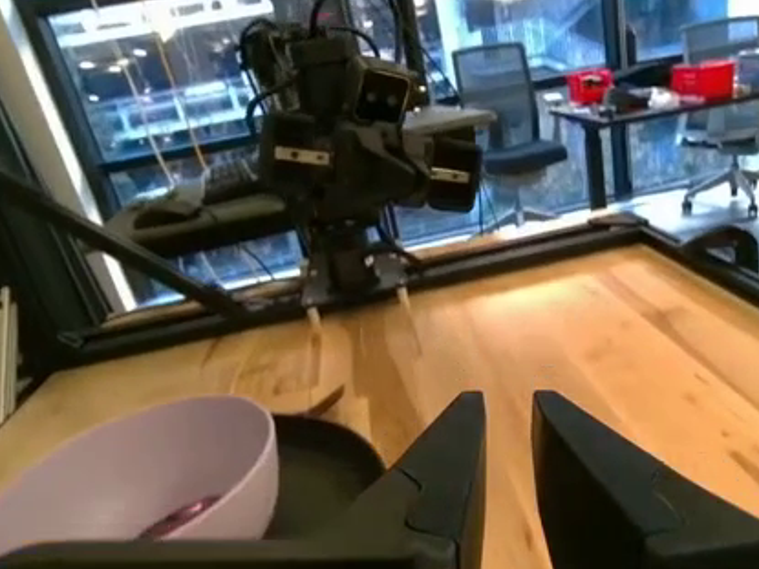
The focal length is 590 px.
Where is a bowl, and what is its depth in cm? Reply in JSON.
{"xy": [167, 474], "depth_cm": 37.4}
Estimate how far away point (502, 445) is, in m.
0.42
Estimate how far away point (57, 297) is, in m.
0.69
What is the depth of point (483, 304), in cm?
66.2
